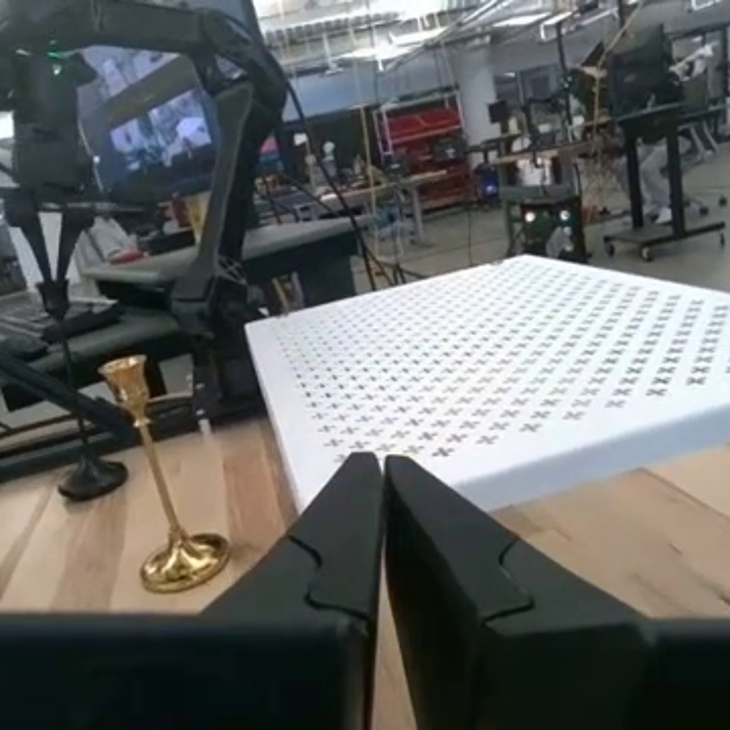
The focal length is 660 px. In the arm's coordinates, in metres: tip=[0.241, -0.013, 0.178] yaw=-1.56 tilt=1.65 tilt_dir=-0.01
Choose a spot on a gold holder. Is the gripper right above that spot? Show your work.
Gold holder: pixel (189, 560)
Going straight down, the gripper lands: below the picture
Error right in the picture ≈ -0.148 m
Error up in the picture ≈ 0.321 m
Picture right, in the arm's axes = (cos(yaw), sin(yaw)) = (cos(-1.56), sin(-1.56)) = (0.011, -1.000)
Picture up, in the arm's axes = (-sin(yaw), cos(yaw)) = (1.000, 0.011)
Move = error right · picture right + error up · picture up = -0.148 · (0.011, -1.000) + 0.321 · (1.000, 0.011) = (0.319, 0.152) m
Goal = tip + move = (0.241, -0.013) + (0.319, 0.152) = (0.560, 0.139) m
Distance to move = √(0.319² + 0.152²) = 0.353 m
Lined up (within 0.02 m)? 0.353 ≥ 0.02, so no
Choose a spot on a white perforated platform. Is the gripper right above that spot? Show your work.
White perforated platform: pixel (542, 374)
Going straight down, the gripper lands: below the picture
Error right in the picture ≈ 0.074 m
Error up in the picture ≈ 0.163 m
Picture right, in the arm's axes = (cos(yaw), sin(yaw)) = (cos(-1.56), sin(-1.56)) = (0.011, -1.000)
Picture up, in the arm's axes = (-sin(yaw), cos(yaw)) = (1.000, 0.011)
Move = error right · picture right + error up · picture up = 0.074 · (0.011, -1.000) + 0.163 · (1.000, 0.011) = (0.164, -0.072) m
Goal = tip + move = (0.241, -0.013) + (0.164, -0.072) = (0.405, -0.085) m
Distance to move = √(0.164² + (-0.072)²) = 0.179 m
Lined up (within 0.02 m)? 0.179 ≥ 0.02, so no
